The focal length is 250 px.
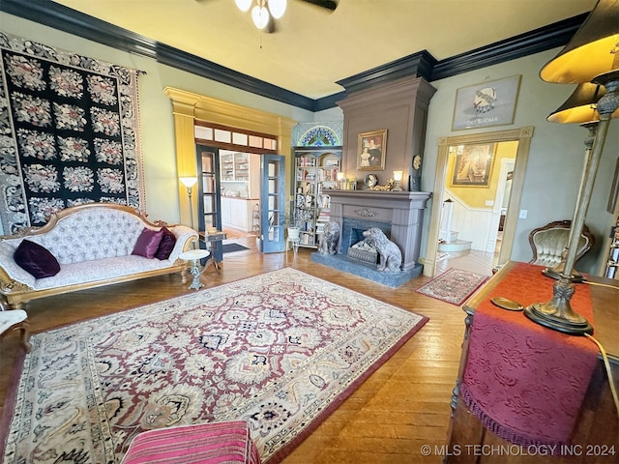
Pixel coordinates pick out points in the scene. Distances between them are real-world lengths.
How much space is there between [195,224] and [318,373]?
3.38 meters

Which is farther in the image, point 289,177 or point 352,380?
point 289,177

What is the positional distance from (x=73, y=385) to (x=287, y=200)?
4358mm

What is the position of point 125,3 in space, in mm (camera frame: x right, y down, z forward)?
(-2026, -2516, 2703)

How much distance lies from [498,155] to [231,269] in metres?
6.38

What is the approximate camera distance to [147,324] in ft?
8.14

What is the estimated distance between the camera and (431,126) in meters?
3.87

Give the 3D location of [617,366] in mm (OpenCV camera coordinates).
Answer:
(940, 412, 750)

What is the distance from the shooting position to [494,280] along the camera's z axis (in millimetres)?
1381

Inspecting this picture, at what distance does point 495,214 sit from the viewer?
5734mm

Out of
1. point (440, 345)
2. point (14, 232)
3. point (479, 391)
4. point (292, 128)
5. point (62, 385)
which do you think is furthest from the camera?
point (292, 128)

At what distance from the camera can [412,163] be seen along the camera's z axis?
383 centimetres

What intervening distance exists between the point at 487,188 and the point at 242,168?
6858 mm

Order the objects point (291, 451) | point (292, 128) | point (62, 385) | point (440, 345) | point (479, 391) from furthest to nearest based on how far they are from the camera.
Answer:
point (292, 128) → point (440, 345) → point (62, 385) → point (291, 451) → point (479, 391)

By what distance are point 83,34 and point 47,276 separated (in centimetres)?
296

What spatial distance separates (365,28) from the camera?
2936 mm

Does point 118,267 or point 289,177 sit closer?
point 118,267

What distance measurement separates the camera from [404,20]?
2779 millimetres

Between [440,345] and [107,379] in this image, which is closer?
[107,379]

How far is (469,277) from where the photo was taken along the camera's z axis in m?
4.07

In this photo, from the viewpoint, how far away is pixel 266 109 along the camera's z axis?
193 inches

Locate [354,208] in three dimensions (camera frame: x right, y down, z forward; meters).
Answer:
(0.80, -0.42, 4.38)

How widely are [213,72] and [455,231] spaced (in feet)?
20.4
